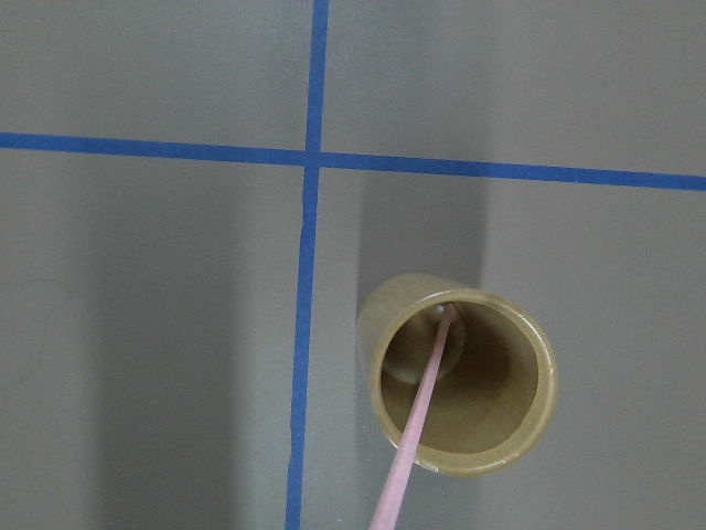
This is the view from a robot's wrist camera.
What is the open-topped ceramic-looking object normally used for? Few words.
Holding drinks
If I'm looking through this camera, how far away is the pink chopstick near [409, 437]? No need to be exact. Tell me briefly.
About 21 centimeters.
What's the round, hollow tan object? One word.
Cup
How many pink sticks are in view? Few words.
Just one
How far is the tan cup near [463, 375] from where the picture was taken? No need to be exact. Tell me briefly.
Approximately 32 centimeters.
